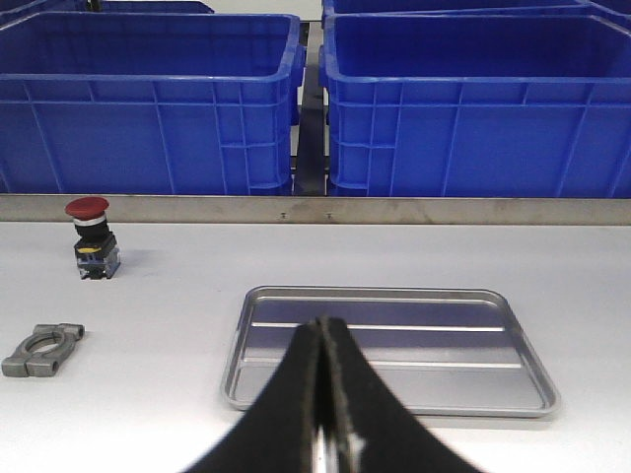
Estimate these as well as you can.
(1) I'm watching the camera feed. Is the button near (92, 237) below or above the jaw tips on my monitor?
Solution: above
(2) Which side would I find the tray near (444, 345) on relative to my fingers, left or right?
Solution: right
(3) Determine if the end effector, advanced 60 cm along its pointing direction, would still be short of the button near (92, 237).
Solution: no
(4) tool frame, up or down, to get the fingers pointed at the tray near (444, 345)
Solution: down
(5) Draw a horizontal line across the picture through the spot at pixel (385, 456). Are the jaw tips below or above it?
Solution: above
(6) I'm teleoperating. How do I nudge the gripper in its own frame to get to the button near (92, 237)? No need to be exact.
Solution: 22 cm left, then 11 cm down, then 34 cm forward
